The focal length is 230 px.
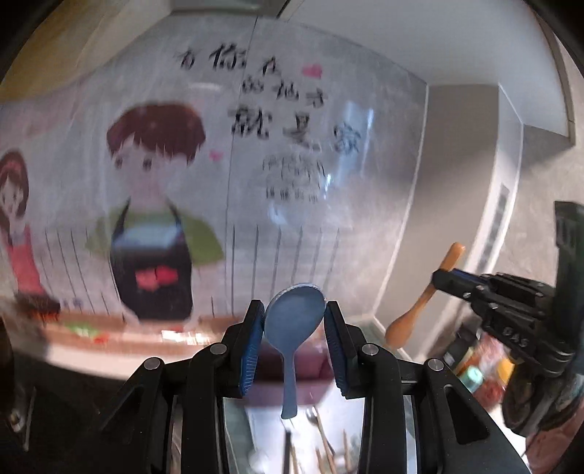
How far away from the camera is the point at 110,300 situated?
0.332 meters

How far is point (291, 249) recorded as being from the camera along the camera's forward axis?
422 mm

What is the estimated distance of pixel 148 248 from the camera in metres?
0.327

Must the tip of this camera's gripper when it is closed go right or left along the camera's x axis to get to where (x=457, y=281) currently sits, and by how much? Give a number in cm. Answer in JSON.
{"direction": "right", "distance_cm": 13.3}

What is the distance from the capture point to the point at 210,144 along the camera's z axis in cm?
29.7

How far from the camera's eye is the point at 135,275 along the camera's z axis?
335 millimetres

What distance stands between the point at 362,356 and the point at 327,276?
411 millimetres

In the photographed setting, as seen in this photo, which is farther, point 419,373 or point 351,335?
point 351,335

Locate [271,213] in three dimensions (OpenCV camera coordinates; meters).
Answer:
(-0.037, -0.056, 0.378)

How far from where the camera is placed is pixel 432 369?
60 millimetres

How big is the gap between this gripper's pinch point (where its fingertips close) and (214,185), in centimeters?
26.5

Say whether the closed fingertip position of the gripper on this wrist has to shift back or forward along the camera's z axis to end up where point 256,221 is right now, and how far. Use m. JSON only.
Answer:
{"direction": "forward", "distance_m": 0.244}

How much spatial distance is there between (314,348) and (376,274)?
0.814ft

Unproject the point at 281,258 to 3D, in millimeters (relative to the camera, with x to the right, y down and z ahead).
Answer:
(-21, 22, 423)

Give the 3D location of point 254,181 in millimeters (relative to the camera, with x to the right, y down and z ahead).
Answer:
(-61, -104, 346)

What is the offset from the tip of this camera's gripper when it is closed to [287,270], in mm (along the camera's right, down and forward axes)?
(-11, 12, 308)

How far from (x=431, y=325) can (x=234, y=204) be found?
46.9 centimetres

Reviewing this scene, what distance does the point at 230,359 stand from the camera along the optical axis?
0.073 metres

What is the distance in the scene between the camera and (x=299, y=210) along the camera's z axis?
1.292 feet

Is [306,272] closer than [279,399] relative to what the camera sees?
No

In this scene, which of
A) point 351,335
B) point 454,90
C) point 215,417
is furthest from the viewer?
point 454,90

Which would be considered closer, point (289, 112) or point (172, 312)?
point (289, 112)

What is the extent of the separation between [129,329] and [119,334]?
37 mm

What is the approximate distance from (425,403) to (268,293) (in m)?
0.409

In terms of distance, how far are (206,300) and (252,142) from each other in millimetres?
300

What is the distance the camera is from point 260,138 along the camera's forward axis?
12.54 inches

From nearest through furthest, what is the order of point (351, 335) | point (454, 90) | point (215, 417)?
point (215, 417) < point (351, 335) < point (454, 90)
